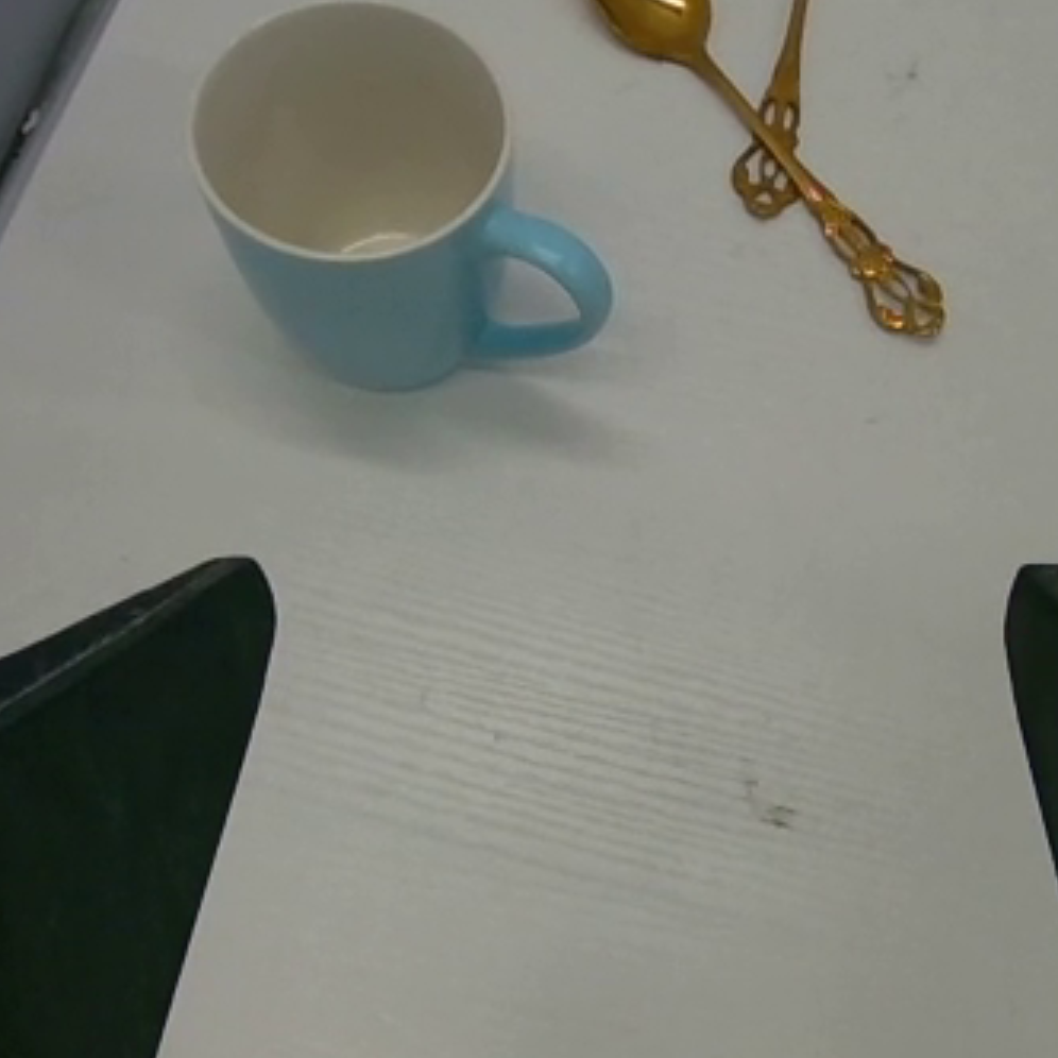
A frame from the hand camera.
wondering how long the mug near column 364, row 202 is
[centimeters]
11.6
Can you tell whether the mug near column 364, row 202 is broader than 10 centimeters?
No.
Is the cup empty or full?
The cup is empty.
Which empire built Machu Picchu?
The Inca Empire built Machu Picchu.
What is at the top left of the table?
A light blue mug
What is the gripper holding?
The gripper isn't holding anything.
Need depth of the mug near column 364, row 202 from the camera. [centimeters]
39.3
